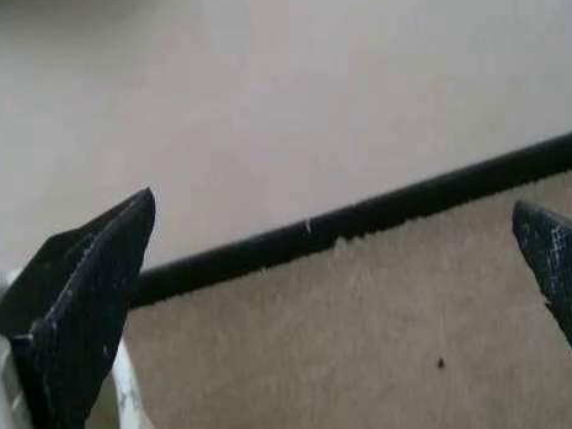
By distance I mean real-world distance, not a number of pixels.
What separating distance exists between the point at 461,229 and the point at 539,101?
180 mm

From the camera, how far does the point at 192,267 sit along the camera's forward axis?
659mm

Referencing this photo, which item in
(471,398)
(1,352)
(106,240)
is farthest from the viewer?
(471,398)

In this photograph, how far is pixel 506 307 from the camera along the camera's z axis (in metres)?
0.534

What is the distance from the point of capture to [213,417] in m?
0.538

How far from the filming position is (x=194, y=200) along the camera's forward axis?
60.4 cm

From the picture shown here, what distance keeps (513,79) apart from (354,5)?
257 millimetres

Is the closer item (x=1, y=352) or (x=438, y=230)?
(x=1, y=352)

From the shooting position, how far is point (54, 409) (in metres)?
0.069

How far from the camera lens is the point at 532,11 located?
1.702ft

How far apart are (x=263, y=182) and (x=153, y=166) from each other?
0.528ft

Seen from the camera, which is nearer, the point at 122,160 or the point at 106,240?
the point at 106,240

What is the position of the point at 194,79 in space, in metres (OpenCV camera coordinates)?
(-0.119, -0.133, 0.516)

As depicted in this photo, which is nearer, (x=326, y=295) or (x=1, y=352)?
(x=1, y=352)

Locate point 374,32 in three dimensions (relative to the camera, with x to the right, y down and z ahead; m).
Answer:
(0.114, -0.177, 0.510)

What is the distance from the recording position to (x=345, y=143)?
0.583m

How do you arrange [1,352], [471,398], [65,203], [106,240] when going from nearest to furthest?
[1,352], [106,240], [471,398], [65,203]

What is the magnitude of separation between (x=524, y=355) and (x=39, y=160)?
0.662 metres

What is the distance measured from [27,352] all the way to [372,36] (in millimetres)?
509

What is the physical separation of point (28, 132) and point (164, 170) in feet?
0.584

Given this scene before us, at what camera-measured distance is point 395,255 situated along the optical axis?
2.060ft

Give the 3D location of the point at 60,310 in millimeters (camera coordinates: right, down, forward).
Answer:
(-40, 13, 71)

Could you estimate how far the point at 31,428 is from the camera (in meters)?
0.066
